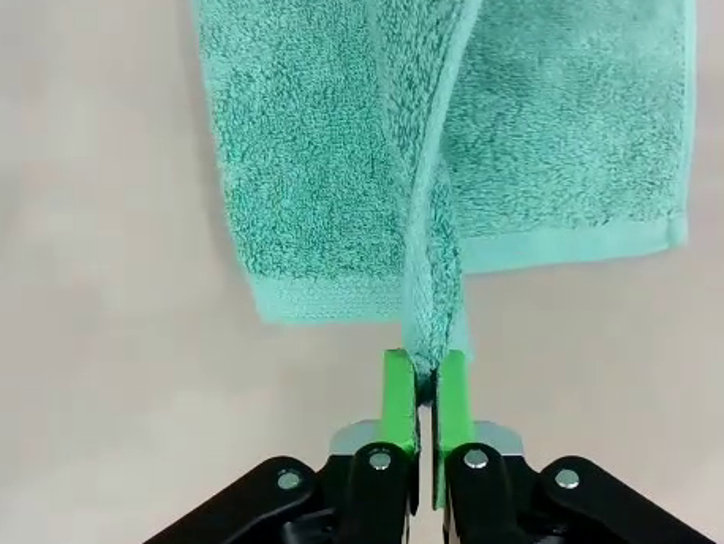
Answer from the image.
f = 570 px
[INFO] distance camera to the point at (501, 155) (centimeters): 22.1
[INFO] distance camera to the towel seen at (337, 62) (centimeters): 20.7
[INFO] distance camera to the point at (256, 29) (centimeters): 20.1
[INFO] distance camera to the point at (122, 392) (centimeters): 27.3
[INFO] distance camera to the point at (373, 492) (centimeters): 9.7
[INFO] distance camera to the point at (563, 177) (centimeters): 22.3
